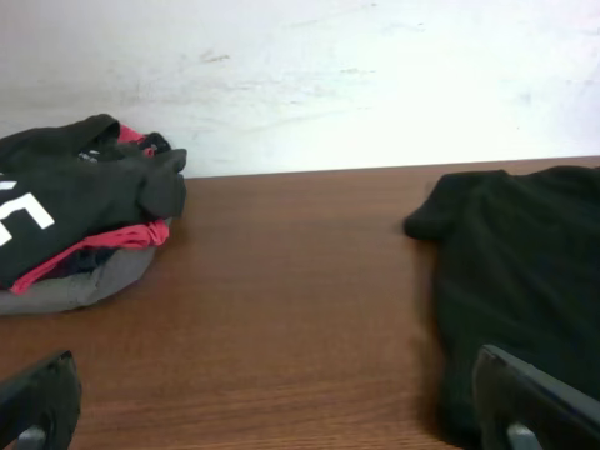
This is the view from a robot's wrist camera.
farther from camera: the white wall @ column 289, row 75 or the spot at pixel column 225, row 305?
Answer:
The white wall @ column 289, row 75 is the more distant one.
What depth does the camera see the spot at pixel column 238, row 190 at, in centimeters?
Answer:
Maybe 57.6 cm.
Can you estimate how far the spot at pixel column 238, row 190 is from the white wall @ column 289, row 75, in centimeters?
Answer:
Roughly 17.4 cm.
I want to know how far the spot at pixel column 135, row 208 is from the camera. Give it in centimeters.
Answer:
The depth is 37.1 cm.
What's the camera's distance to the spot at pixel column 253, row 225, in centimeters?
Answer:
Looks like 49.1 cm.
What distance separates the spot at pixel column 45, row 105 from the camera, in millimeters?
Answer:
Close to 543 mm.
